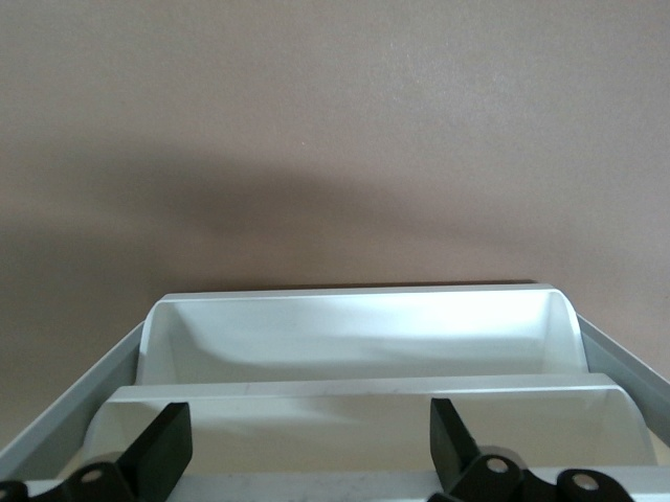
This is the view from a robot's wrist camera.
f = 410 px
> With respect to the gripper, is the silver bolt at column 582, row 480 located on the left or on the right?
The silver bolt at column 582, row 480 is positioned to the gripper's right.
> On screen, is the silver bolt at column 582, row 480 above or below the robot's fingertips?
In the picture, the silver bolt at column 582, row 480 is below the robot's fingertips.
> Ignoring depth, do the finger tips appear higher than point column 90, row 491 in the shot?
Yes.
